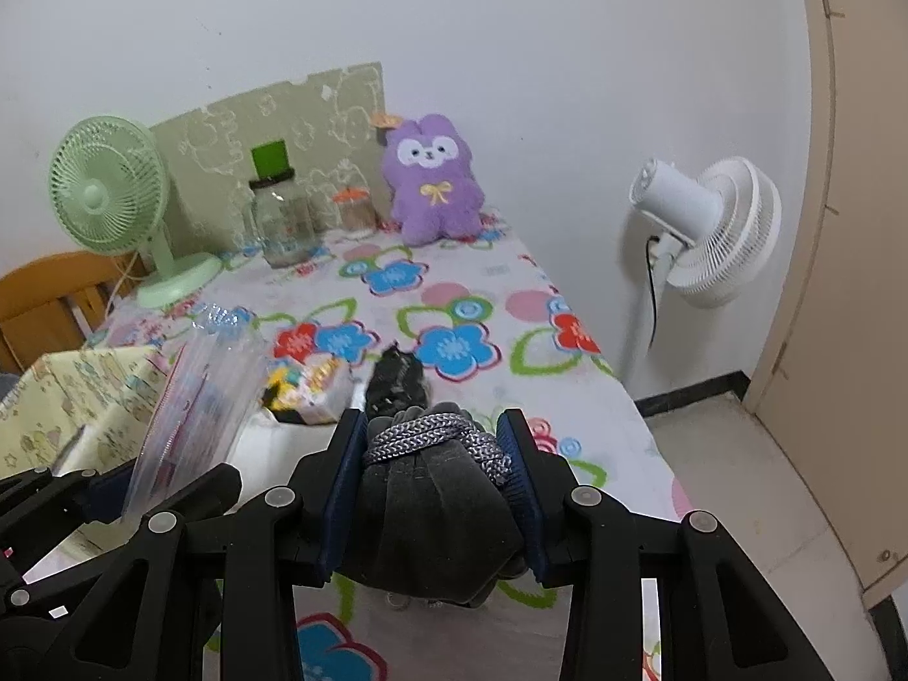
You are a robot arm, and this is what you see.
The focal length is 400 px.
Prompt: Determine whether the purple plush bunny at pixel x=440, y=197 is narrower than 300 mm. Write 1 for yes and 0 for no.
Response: 1

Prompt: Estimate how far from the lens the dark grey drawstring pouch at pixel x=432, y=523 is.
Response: It's roughly 85 mm from the lens.

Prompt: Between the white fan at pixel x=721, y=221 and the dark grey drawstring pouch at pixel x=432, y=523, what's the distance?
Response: I get 670 mm.

